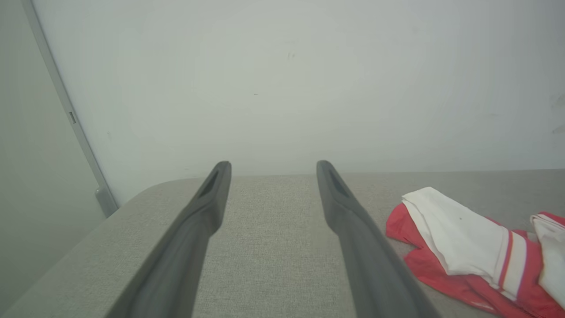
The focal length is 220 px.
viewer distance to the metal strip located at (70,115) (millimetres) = 675
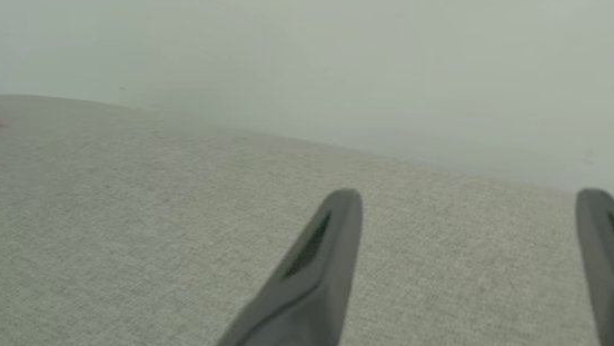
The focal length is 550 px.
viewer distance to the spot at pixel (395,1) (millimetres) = 537
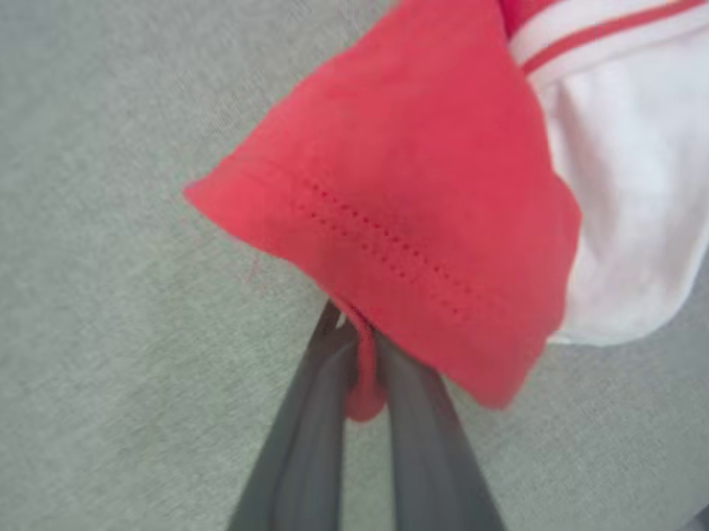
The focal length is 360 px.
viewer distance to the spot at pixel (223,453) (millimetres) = 145
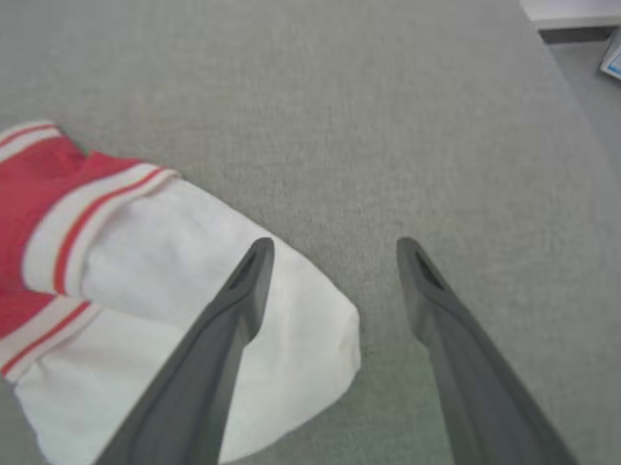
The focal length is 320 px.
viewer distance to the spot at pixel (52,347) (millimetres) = 138
